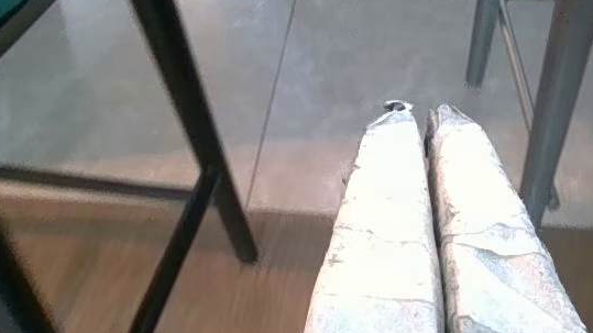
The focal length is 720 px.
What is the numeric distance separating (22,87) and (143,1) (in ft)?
2.28

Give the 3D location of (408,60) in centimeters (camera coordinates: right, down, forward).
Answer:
(20.1, -18.5, 124.8)

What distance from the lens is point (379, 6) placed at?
4.530 feet

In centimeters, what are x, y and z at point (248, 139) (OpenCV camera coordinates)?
(-7.1, -4.2, 112.0)

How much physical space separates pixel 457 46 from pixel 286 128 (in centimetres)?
37.1

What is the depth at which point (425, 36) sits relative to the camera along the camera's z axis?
130.2 centimetres

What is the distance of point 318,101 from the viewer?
1.18 metres

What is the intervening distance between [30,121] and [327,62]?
0.49 metres

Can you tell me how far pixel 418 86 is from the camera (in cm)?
119.7

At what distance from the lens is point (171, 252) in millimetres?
716

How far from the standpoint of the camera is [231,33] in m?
1.33

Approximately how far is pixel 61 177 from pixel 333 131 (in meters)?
0.42

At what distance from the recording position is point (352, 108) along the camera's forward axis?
3.817ft

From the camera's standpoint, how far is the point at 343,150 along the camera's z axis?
1094mm

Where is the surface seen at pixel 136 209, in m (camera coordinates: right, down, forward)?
(-0.220, 0.061, 1.024)

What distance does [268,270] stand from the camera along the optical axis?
36.84 inches
